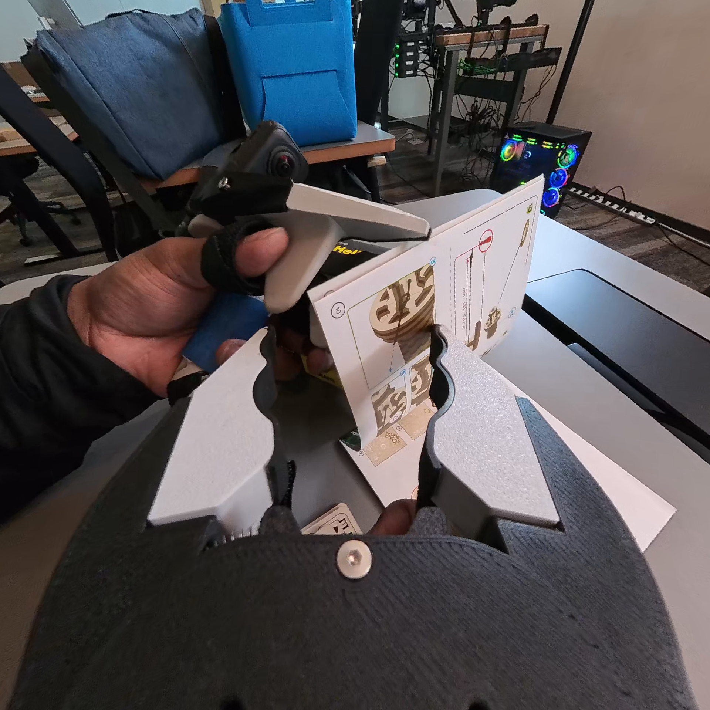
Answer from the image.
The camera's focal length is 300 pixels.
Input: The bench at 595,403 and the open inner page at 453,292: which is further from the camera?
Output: bench
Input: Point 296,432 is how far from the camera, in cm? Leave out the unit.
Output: 22.5
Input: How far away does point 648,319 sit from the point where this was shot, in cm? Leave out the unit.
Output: 28.6
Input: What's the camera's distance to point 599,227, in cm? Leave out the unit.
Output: 198.5
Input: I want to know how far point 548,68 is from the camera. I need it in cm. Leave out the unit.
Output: 211.9
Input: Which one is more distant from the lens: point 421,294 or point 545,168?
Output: point 545,168
